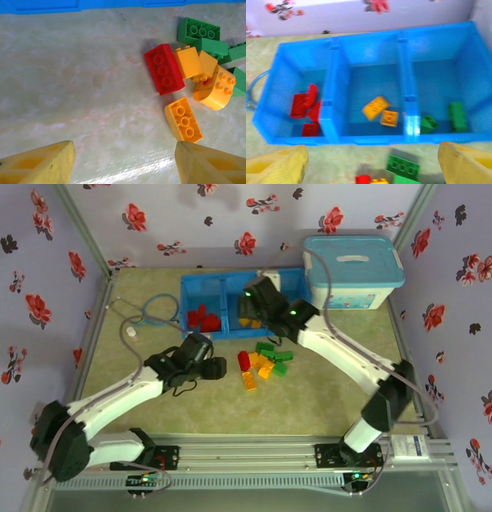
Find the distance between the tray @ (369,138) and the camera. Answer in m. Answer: 0.297m.
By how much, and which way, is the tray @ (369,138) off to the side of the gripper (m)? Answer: Left 0.004m.
